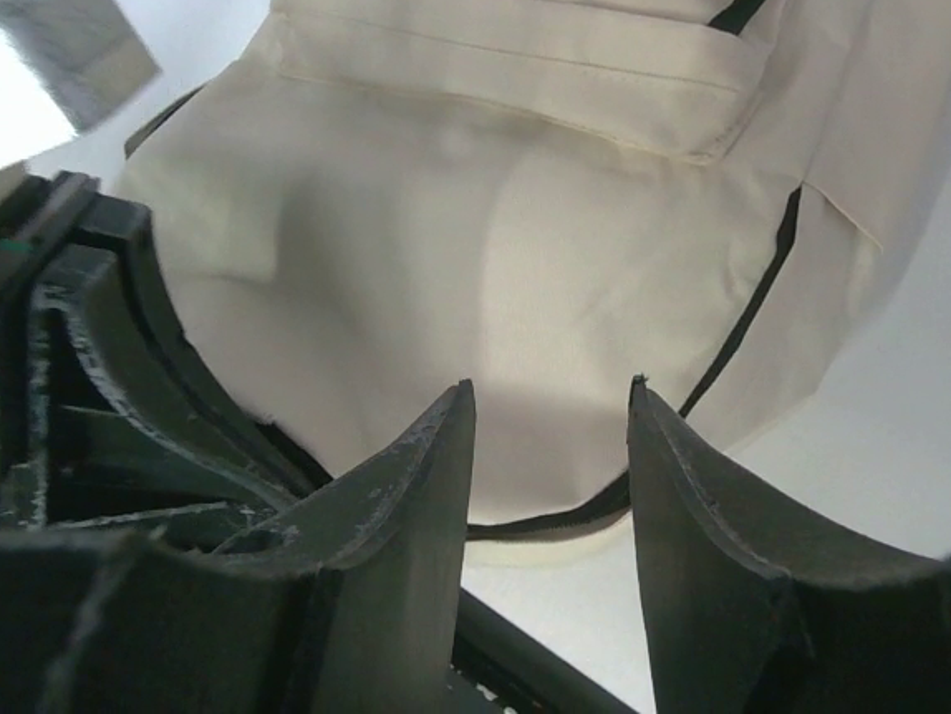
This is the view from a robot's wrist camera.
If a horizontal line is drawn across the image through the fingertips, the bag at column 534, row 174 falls above it.
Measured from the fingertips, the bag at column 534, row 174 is 0.131 m away.
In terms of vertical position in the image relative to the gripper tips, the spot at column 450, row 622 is further down.
